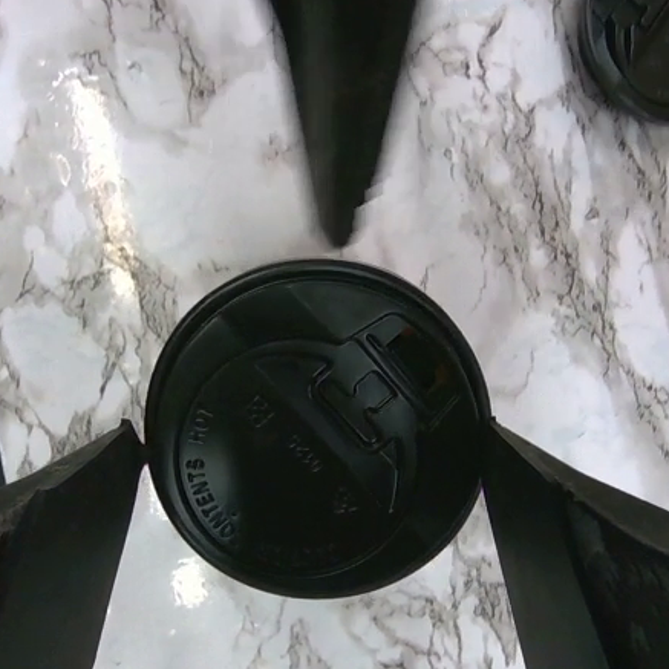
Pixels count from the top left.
### In 3D, how far are the fingertips from the black lid at 319,409 in millimeters? No need to be exact.
10 millimeters

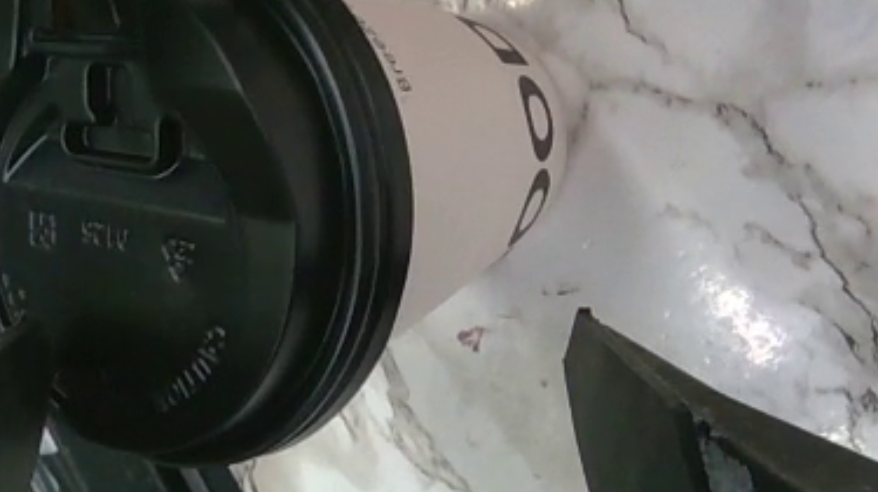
### In 3D, how far are the fingertips from the black lid at 179,139?
(A) 4 millimeters
(B) 40 millimeters
(C) 19 millimeters
(D) 9 millimeters
B

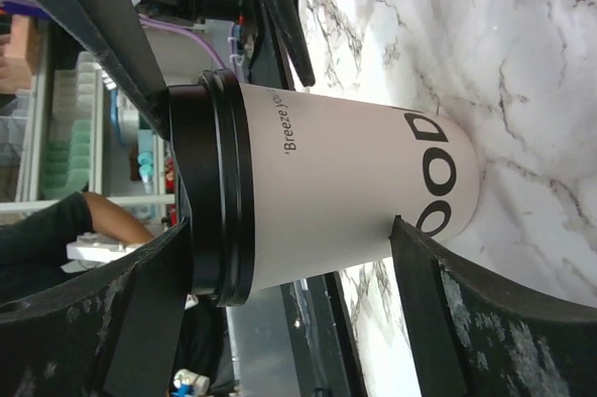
### In 3D, how far are the fingertips from the black lid at 210,131?
(A) 87 millimeters
(B) 152 millimeters
(C) 50 millimeters
C

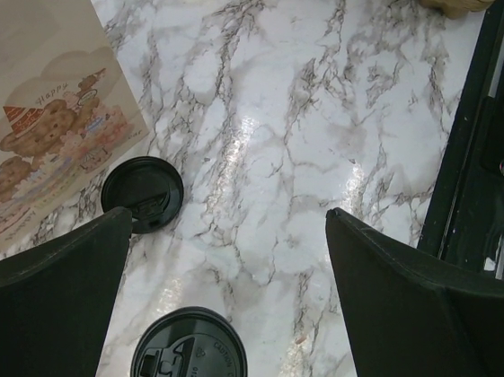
### In 3D, how far are the fingertips from the bag at 47,112?
(A) 195 millimeters
(B) 113 millimeters
(C) 66 millimeters
A

